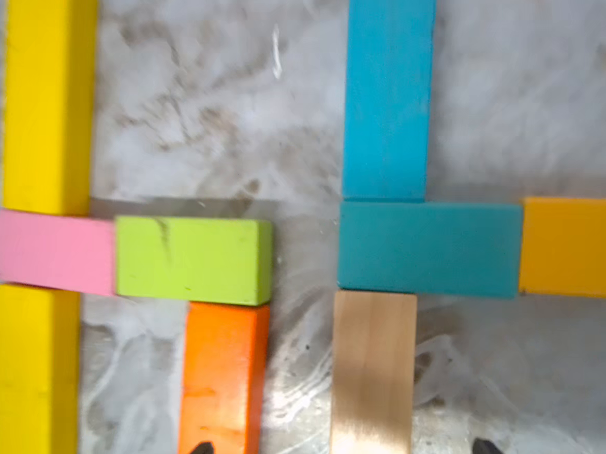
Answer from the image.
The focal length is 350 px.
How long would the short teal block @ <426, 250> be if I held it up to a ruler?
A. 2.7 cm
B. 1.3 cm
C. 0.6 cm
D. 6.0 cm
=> D
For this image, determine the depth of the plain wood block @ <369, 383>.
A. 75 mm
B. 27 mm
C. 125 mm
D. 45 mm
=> C
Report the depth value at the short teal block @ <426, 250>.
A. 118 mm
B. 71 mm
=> A
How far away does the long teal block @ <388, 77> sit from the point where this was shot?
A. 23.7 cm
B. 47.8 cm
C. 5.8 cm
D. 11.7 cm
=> D
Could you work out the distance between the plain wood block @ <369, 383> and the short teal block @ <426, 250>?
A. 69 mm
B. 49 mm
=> B
